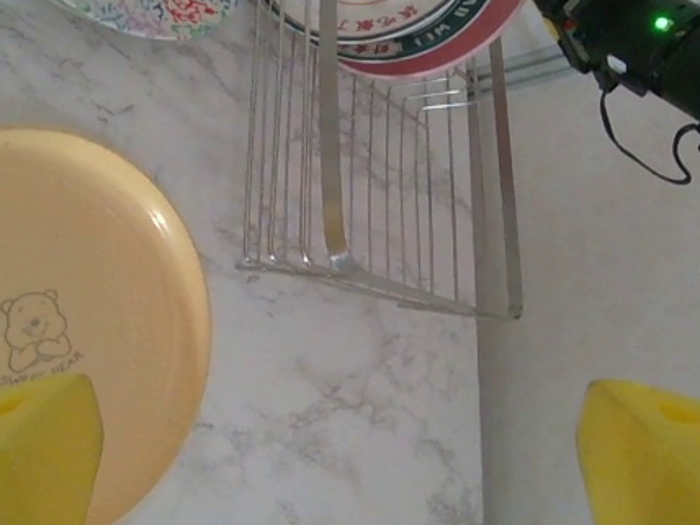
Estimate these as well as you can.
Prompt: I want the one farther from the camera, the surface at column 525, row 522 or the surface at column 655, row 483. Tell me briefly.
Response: The surface at column 525, row 522 lies farther out.

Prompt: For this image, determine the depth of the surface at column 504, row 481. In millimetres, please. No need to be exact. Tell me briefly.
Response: About 810 mm from the camera.

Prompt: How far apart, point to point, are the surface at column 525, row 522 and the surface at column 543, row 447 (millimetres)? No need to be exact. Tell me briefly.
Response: approx 90 mm

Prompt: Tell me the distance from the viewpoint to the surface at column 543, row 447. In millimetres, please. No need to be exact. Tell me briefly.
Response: Roughly 793 mm.

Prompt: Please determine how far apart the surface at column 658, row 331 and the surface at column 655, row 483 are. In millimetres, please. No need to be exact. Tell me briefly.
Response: Just about 745 mm.

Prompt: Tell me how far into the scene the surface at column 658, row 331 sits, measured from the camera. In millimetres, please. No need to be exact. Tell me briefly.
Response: 749 mm.

